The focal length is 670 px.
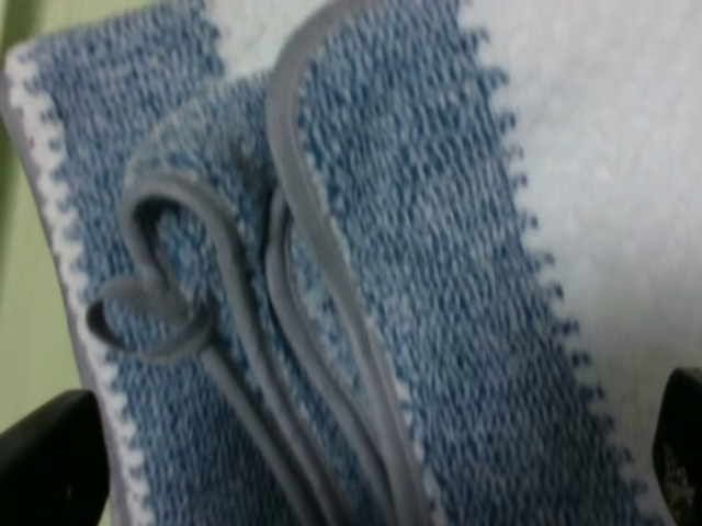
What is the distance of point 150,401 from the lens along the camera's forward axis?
0.565 ft

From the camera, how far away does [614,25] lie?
0.14 metres

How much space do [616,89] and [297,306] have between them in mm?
86

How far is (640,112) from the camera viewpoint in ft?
0.46

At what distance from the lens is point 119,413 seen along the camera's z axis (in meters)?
0.17

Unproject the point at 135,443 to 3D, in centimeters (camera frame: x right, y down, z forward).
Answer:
(-5.5, 4.7, 17.3)

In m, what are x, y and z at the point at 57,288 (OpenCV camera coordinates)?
(-0.092, 0.009, 0.212)

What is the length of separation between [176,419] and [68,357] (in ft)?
0.20

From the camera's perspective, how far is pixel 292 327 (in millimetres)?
163

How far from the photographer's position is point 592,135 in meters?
0.14

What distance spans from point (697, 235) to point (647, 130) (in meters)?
0.02

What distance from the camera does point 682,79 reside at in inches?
5.40

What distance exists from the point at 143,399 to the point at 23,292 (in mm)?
69

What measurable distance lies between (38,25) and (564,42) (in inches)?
6.09

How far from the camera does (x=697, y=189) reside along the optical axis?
5.39 inches

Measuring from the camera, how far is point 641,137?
0.456 feet

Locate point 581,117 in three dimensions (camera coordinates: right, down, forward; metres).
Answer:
(0.049, -0.031, 0.143)
